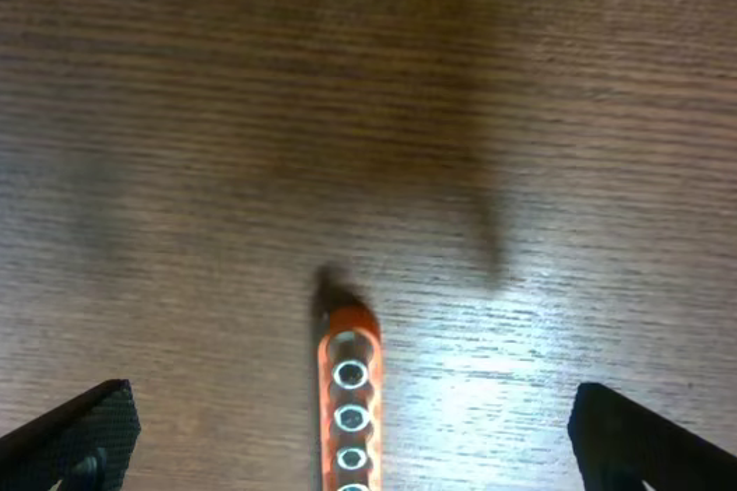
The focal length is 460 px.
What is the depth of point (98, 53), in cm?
10.1
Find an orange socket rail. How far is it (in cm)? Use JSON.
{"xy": [350, 353], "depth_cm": 10.9}
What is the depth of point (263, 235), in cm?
11.5
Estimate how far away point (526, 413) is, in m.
0.133
